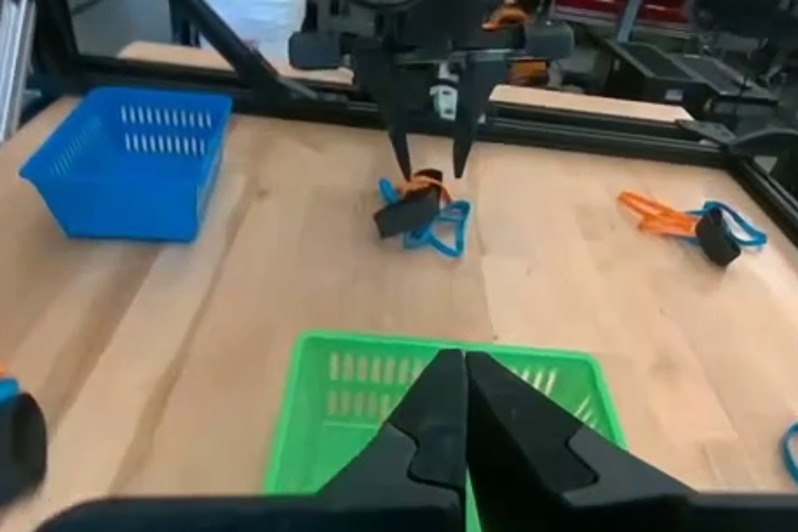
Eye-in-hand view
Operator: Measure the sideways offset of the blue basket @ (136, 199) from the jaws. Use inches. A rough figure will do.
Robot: left by 8 inches
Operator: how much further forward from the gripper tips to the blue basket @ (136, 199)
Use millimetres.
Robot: about 273 millimetres
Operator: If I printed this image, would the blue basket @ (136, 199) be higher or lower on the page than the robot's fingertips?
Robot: higher
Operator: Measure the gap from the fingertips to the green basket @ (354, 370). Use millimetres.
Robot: about 182 millimetres
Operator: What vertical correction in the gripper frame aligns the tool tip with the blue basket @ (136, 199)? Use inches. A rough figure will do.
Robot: down by 1 inch
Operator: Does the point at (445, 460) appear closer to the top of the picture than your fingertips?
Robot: no
